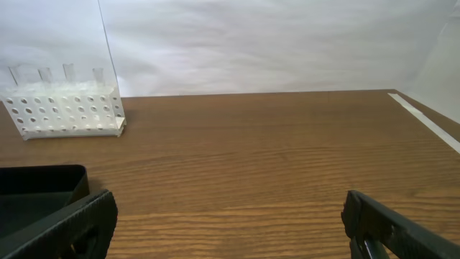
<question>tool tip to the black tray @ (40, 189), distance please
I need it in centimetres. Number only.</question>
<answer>34.6</answer>
